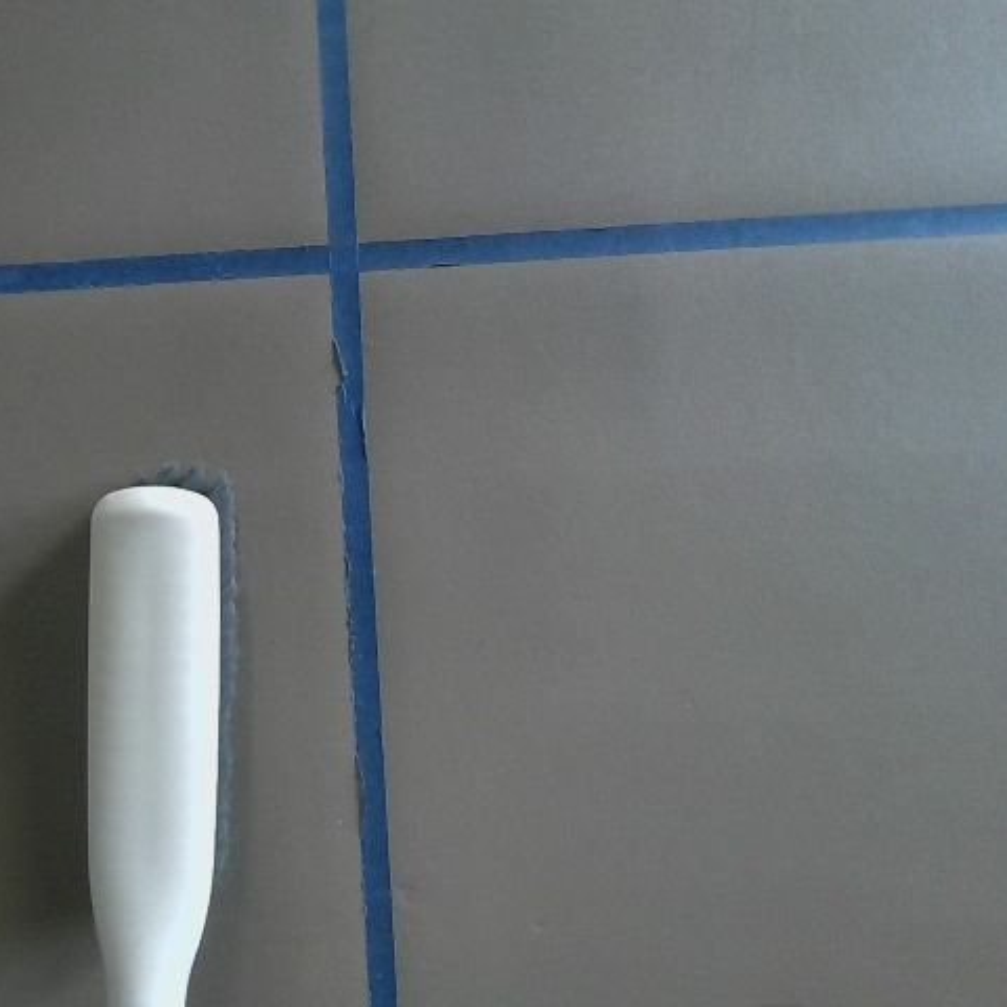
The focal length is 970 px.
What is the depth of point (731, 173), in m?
0.336
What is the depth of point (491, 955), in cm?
34.8
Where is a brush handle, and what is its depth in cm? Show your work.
Location: (156, 533)
Edge pixels: (89, 746), (217, 746)
Size in pixels = 217 - 89 = 128 px
Actual size ~ 3.8 cm
Distance = focal length * actual size / size in pixels = 970 * 3.8 / 128 = 28.8 cm
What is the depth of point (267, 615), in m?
0.346
